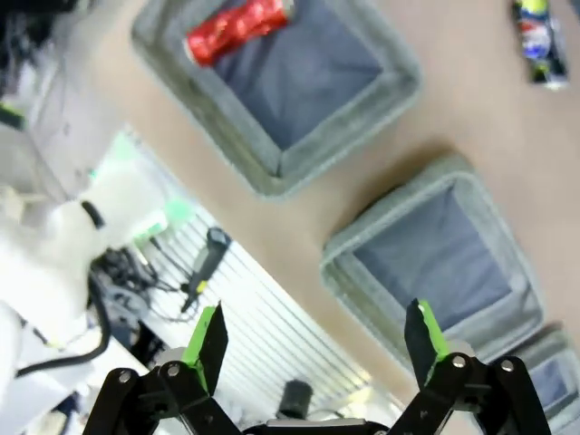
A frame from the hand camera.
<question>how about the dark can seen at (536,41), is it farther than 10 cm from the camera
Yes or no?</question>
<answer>yes</answer>
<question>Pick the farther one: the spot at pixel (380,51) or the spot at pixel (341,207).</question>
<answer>the spot at pixel (341,207)</answer>
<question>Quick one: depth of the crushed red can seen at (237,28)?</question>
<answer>32.6 cm</answer>
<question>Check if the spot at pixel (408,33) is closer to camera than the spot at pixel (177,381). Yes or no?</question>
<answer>no</answer>
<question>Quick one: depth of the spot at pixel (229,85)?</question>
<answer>40.2 cm</answer>
